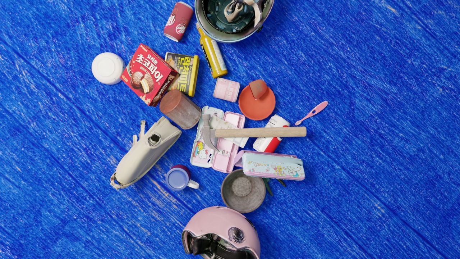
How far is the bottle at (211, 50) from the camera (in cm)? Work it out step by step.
Endpoints: (196, 22), (218, 77)
Real size ≈ 19.2 cm
Apparent size = √((218 - 196)² + (77 - 22)²) = 59 px
Focal length ≈ 330 px
Depth = focal length × real size / apparent size = 330 × 19.2 / 59 = 107.4 cm
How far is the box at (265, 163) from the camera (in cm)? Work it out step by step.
Endpoints: (234, 162), (304, 169)
Real size ≈ 22.1 cm
Apparent size = √((304 - 234)² + (169 - 162)²) = 70 px
Depth = focal length × real size / apparent size = 330 × 22.1 / 70 = 104.2 cm
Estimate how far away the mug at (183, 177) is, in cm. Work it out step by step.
Endpoints: (166, 183), (198, 183)
Real size ≈ 10.7 cm
Apparent size = 198 - 166 = 32 px
Depth = focal length × real size / apparent size = 330 × 10.7 / 32 = 110.3 cm
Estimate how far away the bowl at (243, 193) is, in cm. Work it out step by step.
Endpoints: (220, 191), (266, 191)
Real size ≈ 15.0 cm
Apparent size = 266 - 220 = 46 px
Depth = focal length × real size / apparent size = 330 × 15.0 / 46 = 107.6 cm
